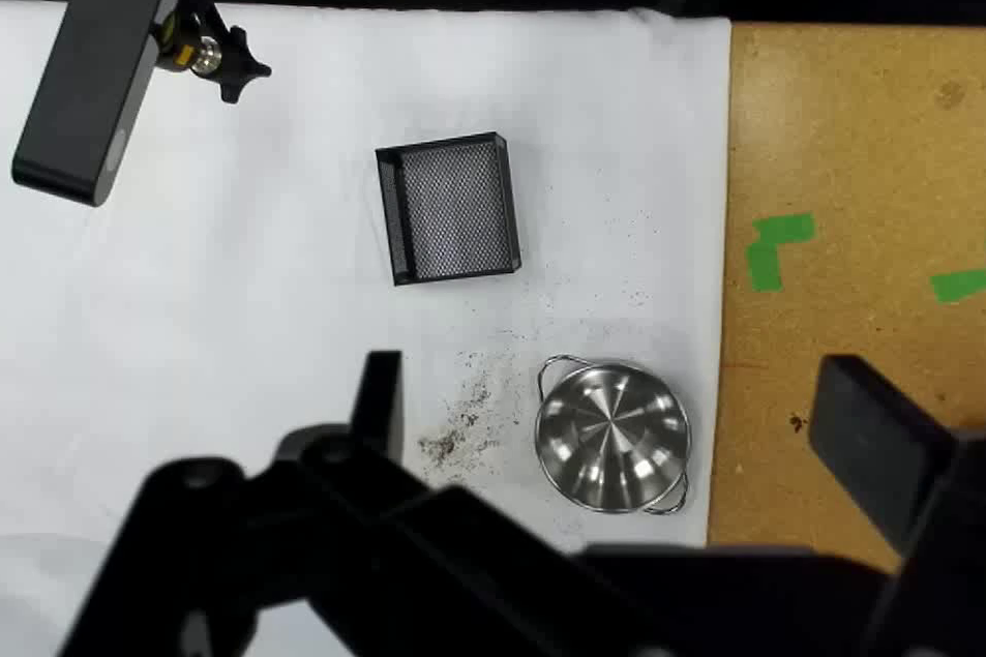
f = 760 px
Checking: how far is the metal pot located at (611, 439) from my camera right now? Round it. Answer: 63 centimetres
Edge to edge, how wide is the metal pot located at (611, 439)? Round it. Answer: 13 centimetres
